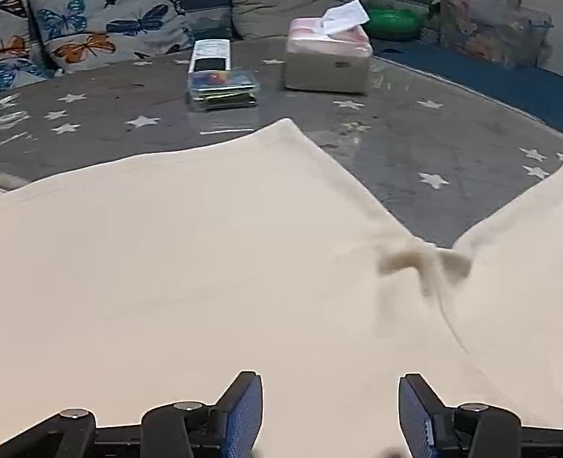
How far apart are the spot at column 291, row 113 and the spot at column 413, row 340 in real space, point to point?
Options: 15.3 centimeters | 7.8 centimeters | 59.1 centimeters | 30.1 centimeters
30.1 centimeters
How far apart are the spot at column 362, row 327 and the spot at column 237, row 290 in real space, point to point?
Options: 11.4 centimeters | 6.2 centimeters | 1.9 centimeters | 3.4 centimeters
6.2 centimeters
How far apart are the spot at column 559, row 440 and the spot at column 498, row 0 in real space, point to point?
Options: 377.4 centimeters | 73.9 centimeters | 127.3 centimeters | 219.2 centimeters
219.2 centimeters
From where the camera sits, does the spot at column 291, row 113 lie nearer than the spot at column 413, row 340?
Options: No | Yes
No
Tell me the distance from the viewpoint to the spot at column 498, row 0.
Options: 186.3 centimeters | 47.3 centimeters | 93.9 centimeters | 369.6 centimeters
186.3 centimeters
